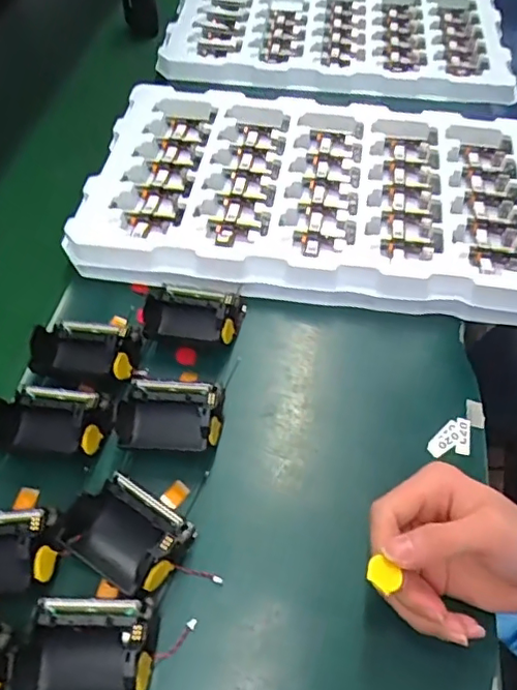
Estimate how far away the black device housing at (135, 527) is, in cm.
36.7
